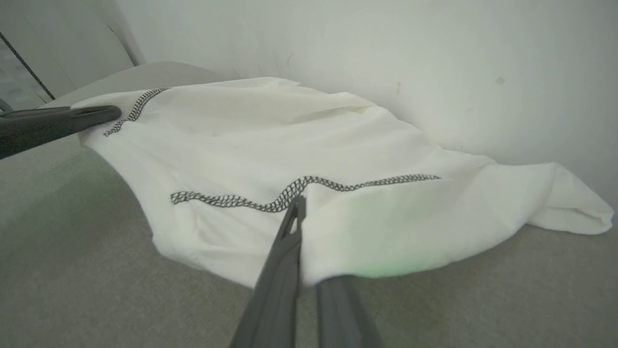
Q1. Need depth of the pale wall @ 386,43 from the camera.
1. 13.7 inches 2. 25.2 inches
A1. 1

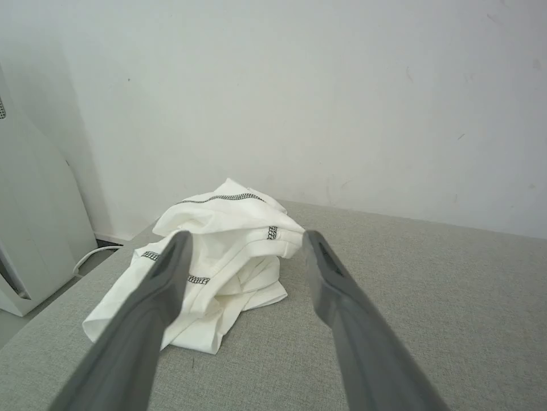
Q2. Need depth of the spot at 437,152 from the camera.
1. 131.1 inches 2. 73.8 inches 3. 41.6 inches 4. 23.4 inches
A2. 4

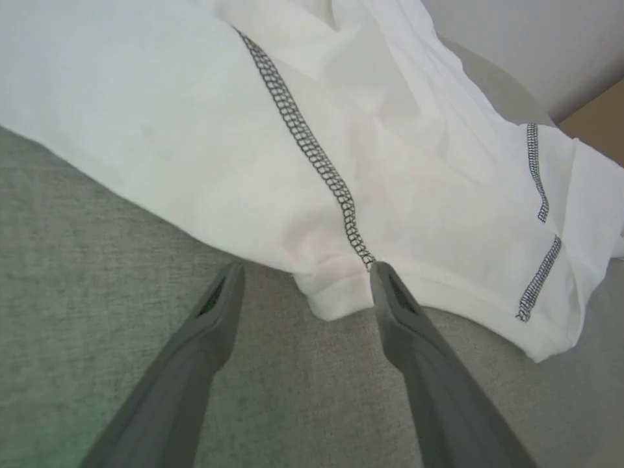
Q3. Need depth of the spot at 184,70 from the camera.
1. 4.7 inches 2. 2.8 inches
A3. 1

